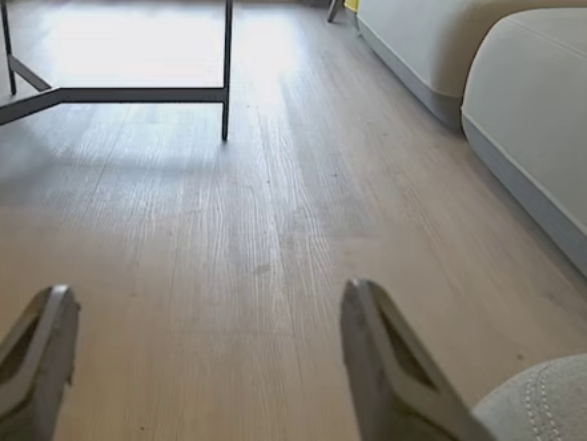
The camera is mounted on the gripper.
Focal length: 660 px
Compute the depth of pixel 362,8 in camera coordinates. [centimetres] That's 239.2 centimetres.
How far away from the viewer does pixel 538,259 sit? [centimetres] Depth: 116.0 centimetres.
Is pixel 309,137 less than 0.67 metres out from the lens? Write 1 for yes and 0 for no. 0
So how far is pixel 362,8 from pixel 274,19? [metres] Somewhere around 0.582 metres.
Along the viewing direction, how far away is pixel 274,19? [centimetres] 285.8 centimetres or so.
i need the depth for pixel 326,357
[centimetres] Roughly 89.4 centimetres.
